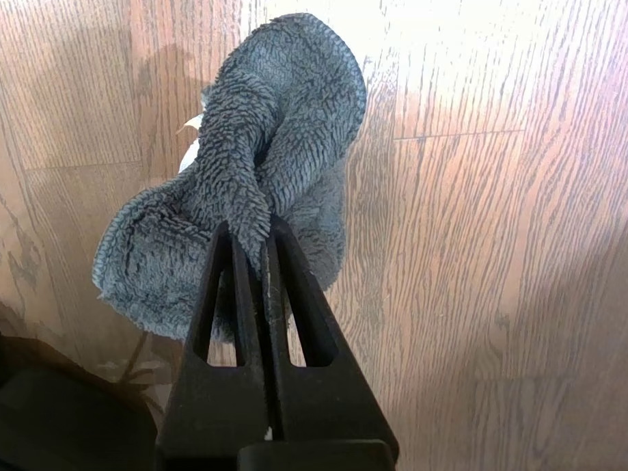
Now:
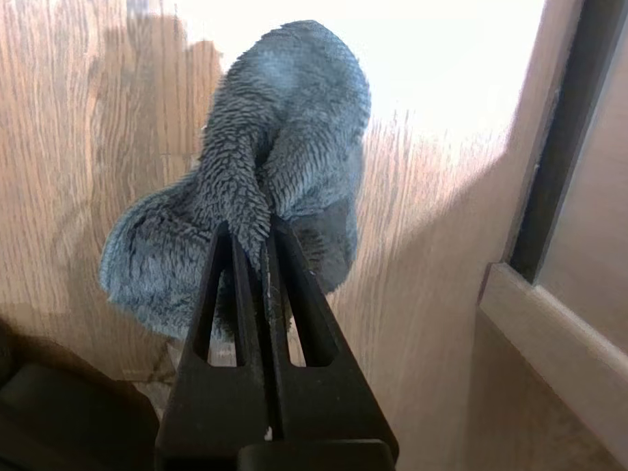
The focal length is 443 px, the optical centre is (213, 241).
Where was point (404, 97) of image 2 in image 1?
out of view
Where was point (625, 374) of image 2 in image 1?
out of view
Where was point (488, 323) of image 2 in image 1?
out of view
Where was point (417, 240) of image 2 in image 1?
out of view
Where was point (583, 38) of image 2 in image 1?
out of view
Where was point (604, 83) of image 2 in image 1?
out of view
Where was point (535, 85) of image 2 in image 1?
out of view
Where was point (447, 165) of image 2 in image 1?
out of view
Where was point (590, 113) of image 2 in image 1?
out of view
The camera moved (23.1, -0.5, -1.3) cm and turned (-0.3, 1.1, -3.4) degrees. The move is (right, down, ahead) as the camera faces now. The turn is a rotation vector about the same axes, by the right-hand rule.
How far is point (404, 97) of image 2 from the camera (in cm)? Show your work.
Match in image 1: out of view, so can't triangulate
Depth: about 43.0 cm
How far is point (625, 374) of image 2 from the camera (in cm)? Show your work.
Match in image 1: out of view, so can't triangulate
Depth: about 31.5 cm
